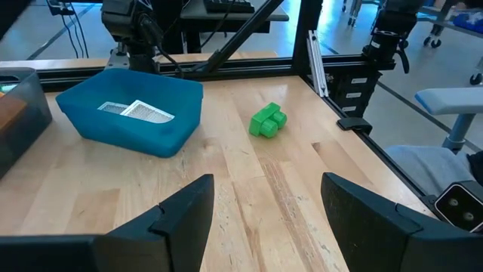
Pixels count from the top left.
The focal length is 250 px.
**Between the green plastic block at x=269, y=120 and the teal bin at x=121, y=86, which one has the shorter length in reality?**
The green plastic block

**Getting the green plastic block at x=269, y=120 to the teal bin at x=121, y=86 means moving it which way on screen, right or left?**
Left

